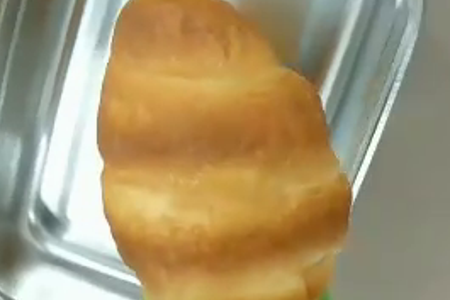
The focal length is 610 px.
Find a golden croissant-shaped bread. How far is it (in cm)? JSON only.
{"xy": [219, 194], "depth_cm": 10.3}
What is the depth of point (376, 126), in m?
0.181
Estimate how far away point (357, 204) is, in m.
0.251
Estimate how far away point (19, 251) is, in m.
0.244
